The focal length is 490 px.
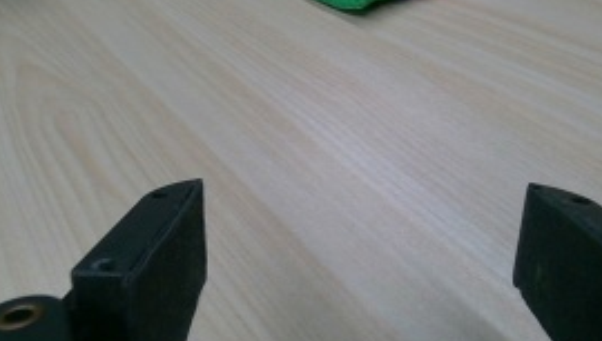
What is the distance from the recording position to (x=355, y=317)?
0.417 ft

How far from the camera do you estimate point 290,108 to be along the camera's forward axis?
0.179 meters

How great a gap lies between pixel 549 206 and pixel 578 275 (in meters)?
0.013

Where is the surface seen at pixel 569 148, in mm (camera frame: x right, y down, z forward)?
(81, -7, 142)

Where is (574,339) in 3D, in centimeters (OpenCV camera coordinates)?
(4.5, 2.8, 7.8)

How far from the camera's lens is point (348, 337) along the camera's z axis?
0.408 feet

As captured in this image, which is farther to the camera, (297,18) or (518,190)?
(297,18)

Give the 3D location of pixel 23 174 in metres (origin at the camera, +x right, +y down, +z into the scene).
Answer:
(-0.109, 0.002, 0.191)

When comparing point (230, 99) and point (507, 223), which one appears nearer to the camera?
point (507, 223)

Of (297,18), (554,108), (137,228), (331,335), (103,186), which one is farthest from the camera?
(297,18)

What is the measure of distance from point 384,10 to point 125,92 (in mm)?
115

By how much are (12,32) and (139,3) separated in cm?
7.5

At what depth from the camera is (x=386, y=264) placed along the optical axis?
0.134m

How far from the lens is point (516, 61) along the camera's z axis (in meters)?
0.168

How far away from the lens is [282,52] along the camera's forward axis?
200mm

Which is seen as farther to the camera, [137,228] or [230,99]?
[230,99]

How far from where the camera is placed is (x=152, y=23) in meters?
0.236

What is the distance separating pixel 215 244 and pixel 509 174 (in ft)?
0.300

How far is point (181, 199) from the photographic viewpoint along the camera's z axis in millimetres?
89

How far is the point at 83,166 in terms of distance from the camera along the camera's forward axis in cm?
18.6

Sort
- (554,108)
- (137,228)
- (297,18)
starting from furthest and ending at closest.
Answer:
1. (297,18)
2. (554,108)
3. (137,228)

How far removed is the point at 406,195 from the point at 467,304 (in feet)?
0.122
